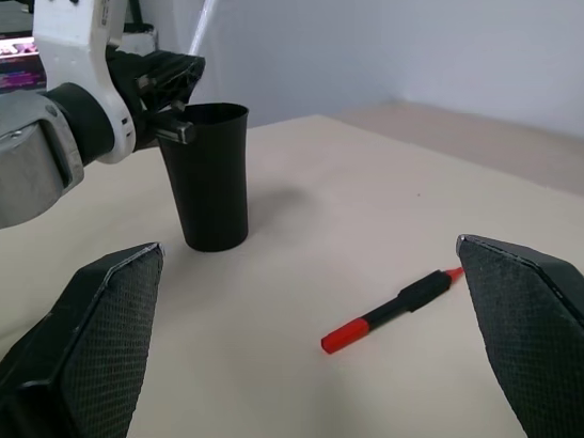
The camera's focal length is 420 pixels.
1. In this image, which is closer: the red marker near (391, 310) or the point at (75, 107)? Answer in a sentence.
The point at (75, 107) is in front.
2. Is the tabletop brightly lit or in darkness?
Brightly lit
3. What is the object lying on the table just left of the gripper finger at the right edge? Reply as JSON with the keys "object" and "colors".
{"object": "marker", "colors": ["black", "red"]}
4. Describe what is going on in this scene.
A robot arm reaches in from the upper left with its gripper at the rim of a black cup on a pale table. A black and red marker lies on the table to the right of the cup. Two dark, textured gripper fingers show at the lower left and right edges of the view.
5. what is distance of the point at (569, 426) to the camera
Tell me briefly.
Looks like 0.065 metres.
6. From the camera, how far is the point at (226, 280)? Answer in a sentence.
Its depth is about 0.328 metres.
7. is the point at (115, 115) closer than 0.1 metres to the camera
No
